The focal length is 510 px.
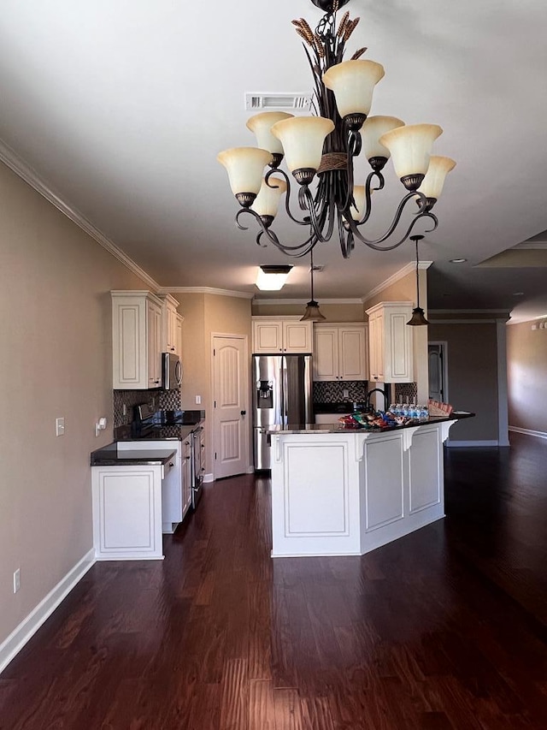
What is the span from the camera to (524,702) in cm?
219

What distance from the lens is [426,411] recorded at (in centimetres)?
495

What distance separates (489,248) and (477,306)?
184 inches

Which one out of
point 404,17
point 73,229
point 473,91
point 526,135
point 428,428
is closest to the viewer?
point 404,17

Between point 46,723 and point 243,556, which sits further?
point 243,556

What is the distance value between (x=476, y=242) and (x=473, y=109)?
2.65 metres

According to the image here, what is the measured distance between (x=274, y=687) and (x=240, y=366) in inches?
209

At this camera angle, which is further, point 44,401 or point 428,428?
point 428,428

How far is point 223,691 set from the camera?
7.56 feet

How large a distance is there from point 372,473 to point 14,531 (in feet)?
8.61

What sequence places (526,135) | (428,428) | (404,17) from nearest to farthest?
(404,17) → (526,135) → (428,428)

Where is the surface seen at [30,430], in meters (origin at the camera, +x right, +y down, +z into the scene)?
(-1.39, 0.38, 2.93)

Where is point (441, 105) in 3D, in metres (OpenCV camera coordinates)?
(0.79, -1.22, 2.41)

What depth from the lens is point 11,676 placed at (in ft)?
8.09

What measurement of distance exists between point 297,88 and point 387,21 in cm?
51

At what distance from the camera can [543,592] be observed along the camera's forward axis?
331 cm

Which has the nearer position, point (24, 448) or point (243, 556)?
point (24, 448)

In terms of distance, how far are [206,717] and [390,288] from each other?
17.7 ft

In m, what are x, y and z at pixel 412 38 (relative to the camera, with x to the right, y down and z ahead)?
(0.52, -1.23, 1.93)

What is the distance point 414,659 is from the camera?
2537 millimetres

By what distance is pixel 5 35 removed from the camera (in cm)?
185

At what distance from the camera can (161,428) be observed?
18.6ft

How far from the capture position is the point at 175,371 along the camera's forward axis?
5.88 m
